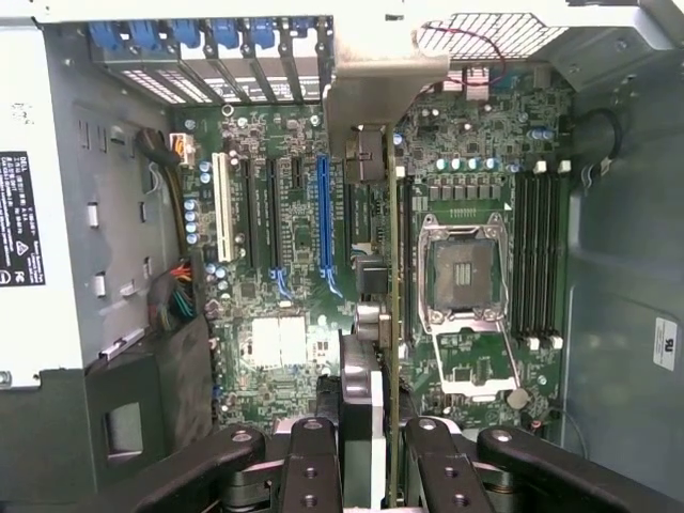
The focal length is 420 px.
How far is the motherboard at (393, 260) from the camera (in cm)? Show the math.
Physical span: about 30.1 cm
Edge pixels: (206, 278), (564, 245)
Span in the image = sqrt((564 - 206)^2 + (278 - 245)^2) = 360 px
Depth = focal length * physical span / span in the image = 420 * 30.1 / 360 = 35.1 cm
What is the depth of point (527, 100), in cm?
34.1
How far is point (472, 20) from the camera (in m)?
0.21
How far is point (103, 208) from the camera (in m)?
0.24
